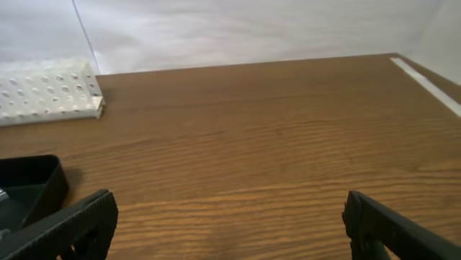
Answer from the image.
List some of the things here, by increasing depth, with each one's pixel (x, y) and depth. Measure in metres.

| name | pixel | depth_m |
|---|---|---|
| black plastic tray | [37, 187] | 0.296 |
| white perforated rack | [54, 89] | 0.377 |

